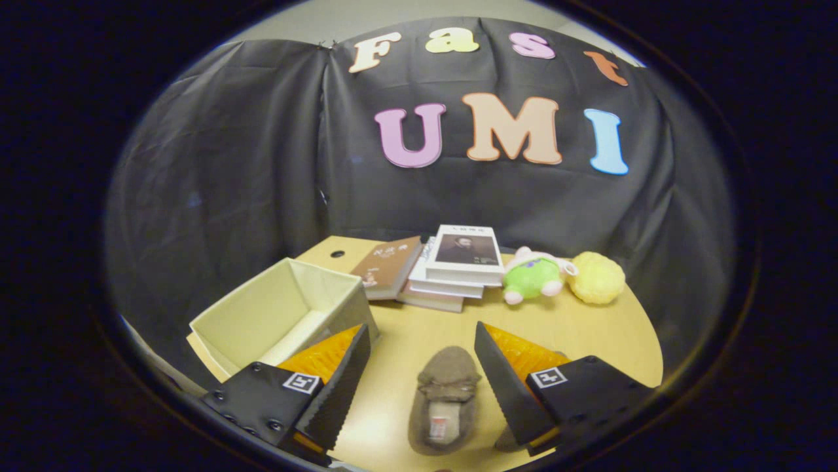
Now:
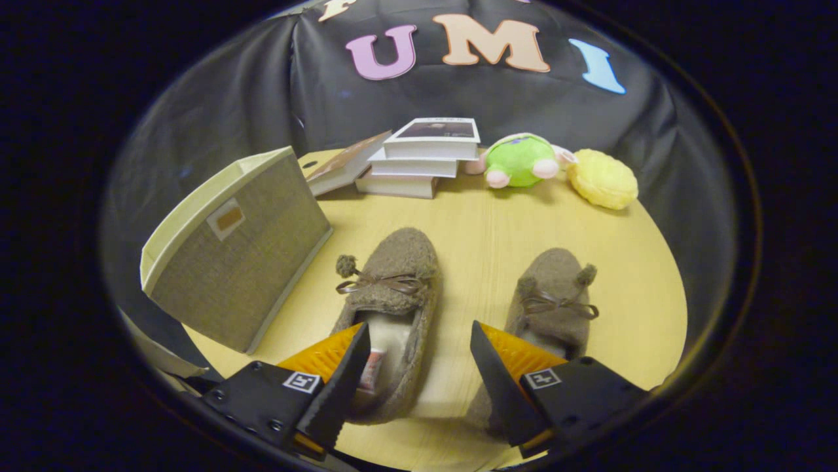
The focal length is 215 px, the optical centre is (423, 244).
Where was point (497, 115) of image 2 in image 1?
[509, 215]
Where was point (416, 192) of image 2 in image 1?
[448, 307]
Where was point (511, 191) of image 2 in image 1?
[522, 303]
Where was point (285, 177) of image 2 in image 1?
[358, 306]
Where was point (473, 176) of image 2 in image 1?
[493, 292]
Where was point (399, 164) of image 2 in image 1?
[435, 284]
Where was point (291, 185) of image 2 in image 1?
[361, 311]
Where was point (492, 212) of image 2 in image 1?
[508, 323]
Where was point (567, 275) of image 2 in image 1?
hidden
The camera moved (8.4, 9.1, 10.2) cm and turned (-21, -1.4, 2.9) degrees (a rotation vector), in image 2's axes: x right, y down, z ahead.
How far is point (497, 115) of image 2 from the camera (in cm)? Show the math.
In image 1: (509, 215)
Lens distortion: too large to triangulate
Depth by eye ≈ 55.0 cm
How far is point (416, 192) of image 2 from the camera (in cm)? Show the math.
In image 1: (448, 307)
Lens distortion: too large to triangulate
Depth by eye ≈ 38.3 cm
